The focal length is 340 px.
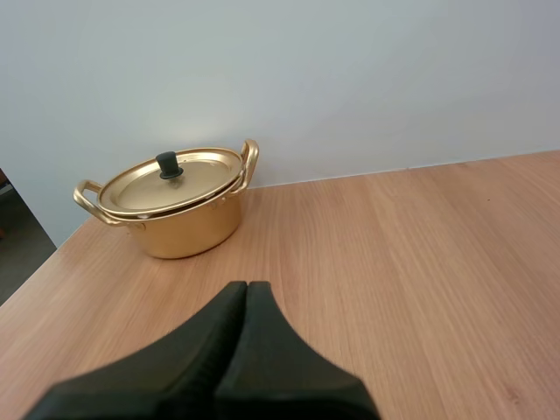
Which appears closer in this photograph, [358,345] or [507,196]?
[358,345]

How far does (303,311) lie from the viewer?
297 mm

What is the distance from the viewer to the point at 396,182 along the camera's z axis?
46.0 centimetres

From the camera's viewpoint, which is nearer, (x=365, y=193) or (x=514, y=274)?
(x=514, y=274)

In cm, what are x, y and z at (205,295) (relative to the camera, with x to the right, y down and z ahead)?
(-8.0, 8.5, 33.5)

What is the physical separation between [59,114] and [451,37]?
512mm

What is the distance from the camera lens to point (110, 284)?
1.232 feet

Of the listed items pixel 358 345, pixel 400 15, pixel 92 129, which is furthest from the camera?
pixel 92 129

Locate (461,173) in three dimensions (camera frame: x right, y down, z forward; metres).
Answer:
(0.233, -0.047, 0.450)

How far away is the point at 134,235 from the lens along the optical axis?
1.232ft

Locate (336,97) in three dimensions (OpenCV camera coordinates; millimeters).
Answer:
(65, -144, 437)

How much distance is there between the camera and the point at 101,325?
0.324m

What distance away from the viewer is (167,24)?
397 mm

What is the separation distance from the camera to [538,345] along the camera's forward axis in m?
0.235

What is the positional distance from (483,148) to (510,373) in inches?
13.16

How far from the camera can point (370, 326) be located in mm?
271

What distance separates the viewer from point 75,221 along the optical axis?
559 millimetres

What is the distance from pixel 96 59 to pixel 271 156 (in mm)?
251

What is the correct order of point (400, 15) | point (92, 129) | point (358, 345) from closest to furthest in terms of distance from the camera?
point (358, 345), point (400, 15), point (92, 129)

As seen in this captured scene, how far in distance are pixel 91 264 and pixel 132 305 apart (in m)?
0.118

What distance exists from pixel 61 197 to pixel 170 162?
0.267m

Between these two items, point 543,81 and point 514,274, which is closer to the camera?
point 514,274

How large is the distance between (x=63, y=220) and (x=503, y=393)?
2.036ft
